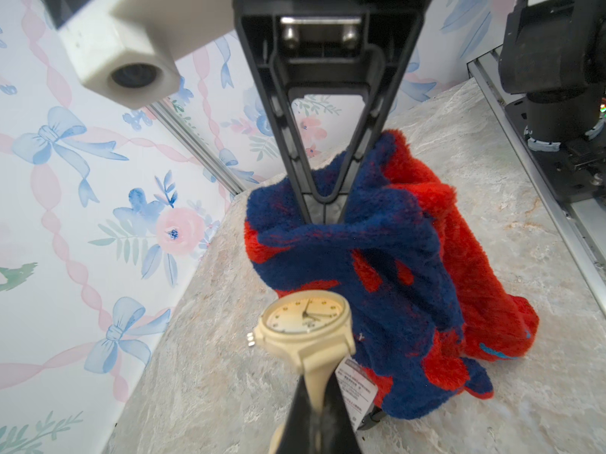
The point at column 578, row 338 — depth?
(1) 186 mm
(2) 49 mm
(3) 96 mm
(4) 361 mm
(1)

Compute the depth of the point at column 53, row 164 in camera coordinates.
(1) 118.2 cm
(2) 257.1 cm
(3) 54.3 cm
(3)

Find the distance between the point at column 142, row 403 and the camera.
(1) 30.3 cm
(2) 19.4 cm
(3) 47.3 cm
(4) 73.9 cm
(3)

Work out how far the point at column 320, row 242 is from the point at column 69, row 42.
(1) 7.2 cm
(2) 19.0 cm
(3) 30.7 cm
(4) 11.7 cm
(4)

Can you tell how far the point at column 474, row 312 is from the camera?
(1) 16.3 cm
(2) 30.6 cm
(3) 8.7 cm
(1)

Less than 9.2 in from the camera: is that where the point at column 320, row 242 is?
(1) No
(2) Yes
(2)

